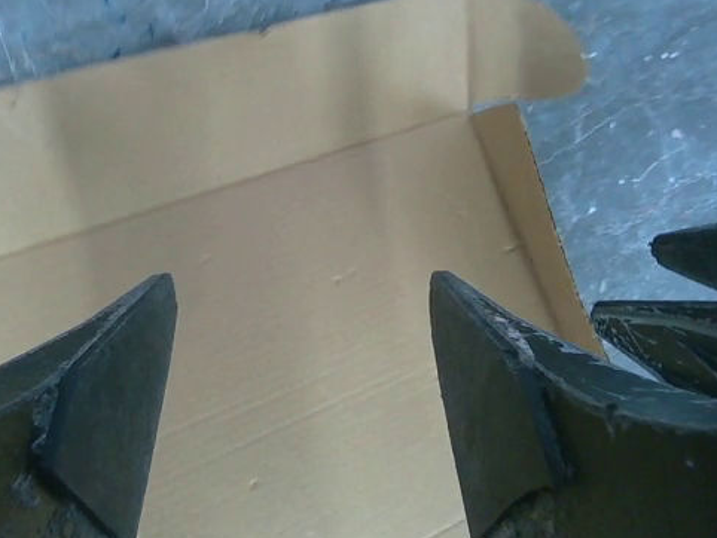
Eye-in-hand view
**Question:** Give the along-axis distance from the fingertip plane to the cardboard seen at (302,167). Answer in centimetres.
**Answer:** 9.7 cm.

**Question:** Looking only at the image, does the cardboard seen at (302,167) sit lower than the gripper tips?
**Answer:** No.

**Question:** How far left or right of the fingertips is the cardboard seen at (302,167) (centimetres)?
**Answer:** 0.3 cm right.

